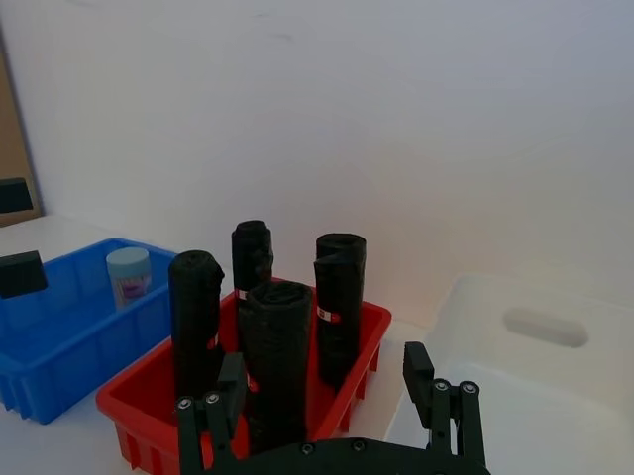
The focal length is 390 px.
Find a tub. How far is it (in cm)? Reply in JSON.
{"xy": [128, 277], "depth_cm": 47.5}
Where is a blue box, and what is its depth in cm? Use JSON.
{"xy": [54, 332], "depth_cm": 47.2}
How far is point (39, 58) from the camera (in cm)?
68.2
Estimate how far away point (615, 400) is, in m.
0.378
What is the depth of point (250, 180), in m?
0.569
